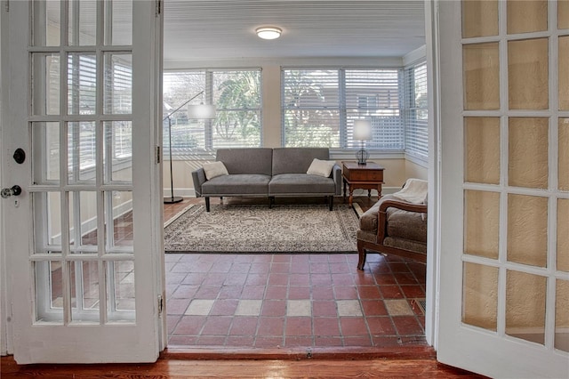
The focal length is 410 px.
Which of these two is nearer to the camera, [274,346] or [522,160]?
[522,160]

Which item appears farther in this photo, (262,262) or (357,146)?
(357,146)

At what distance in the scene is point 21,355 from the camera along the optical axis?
206 cm

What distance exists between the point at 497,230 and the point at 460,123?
1.74ft

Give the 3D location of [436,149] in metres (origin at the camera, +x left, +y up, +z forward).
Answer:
(-0.76, 0.20, 2.05)

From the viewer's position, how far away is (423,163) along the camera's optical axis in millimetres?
6000

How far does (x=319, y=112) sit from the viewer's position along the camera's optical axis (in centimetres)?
693

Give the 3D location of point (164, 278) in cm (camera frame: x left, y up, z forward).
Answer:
(64, -47, 218)

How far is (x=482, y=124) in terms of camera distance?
193cm

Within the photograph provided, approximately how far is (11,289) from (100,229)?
56 cm

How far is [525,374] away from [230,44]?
5124 millimetres

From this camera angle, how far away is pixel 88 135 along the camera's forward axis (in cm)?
201

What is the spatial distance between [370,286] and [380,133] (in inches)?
171

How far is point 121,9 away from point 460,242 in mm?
1973

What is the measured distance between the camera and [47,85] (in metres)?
2.01

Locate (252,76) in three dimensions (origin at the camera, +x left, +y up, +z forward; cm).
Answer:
(54, 189, 686)

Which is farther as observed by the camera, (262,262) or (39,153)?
(262,262)

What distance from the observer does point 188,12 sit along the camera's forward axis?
13.5 ft

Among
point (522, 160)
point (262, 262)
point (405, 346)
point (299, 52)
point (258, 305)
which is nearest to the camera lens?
point (522, 160)

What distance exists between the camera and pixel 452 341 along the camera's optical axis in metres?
2.01

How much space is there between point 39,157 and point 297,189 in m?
4.04

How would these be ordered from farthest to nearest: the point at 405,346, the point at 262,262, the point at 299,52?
the point at 299,52
the point at 262,262
the point at 405,346

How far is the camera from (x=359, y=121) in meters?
6.33
